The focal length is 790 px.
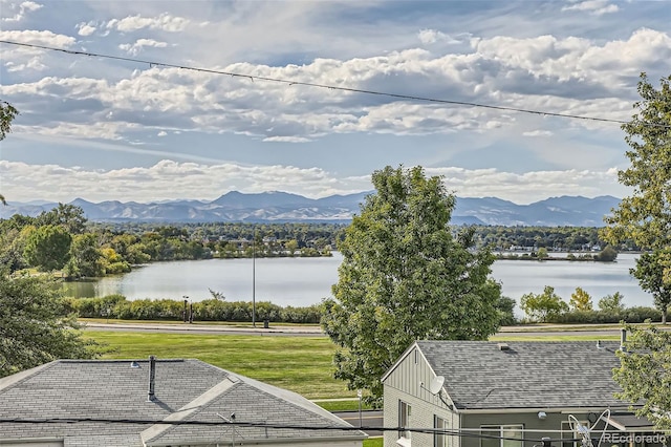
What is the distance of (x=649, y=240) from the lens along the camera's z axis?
19.7m

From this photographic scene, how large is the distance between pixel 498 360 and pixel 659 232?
649 centimetres

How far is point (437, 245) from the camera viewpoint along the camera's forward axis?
31891mm

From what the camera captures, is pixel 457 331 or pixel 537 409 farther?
pixel 457 331

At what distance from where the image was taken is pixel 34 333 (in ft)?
97.9

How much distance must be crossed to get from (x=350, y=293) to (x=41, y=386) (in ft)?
50.2

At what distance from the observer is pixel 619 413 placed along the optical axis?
21.4m

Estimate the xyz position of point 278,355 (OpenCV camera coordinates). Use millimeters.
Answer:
(-4271, 9836, 58812)

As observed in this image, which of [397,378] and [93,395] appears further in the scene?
[397,378]

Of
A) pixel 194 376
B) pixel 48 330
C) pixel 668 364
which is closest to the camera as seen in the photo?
pixel 668 364

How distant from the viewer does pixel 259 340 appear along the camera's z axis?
65.1 meters

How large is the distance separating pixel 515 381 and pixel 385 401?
5.84 meters

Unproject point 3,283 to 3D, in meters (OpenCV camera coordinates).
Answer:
(-12.63, 2.30, 29.95)

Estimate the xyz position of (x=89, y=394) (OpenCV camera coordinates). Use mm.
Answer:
(-6421, 4449, 20547)

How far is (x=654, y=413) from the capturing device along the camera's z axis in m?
18.9

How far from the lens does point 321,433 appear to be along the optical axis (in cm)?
1828

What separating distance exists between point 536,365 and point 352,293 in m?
11.3

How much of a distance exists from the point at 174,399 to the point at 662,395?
12.0m

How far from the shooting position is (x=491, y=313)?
107 feet

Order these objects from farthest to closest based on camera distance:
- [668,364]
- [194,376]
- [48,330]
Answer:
[48,330] > [194,376] > [668,364]

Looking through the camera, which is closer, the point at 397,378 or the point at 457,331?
the point at 397,378

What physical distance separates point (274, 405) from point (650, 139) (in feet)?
37.9

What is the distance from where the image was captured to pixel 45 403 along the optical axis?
19.8 metres
